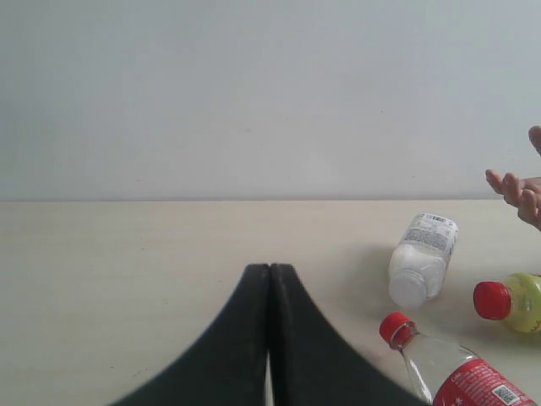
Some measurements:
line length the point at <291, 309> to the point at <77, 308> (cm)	41.7
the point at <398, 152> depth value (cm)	74.4
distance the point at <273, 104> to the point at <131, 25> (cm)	23.3
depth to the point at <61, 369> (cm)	36.5
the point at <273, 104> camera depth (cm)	66.4
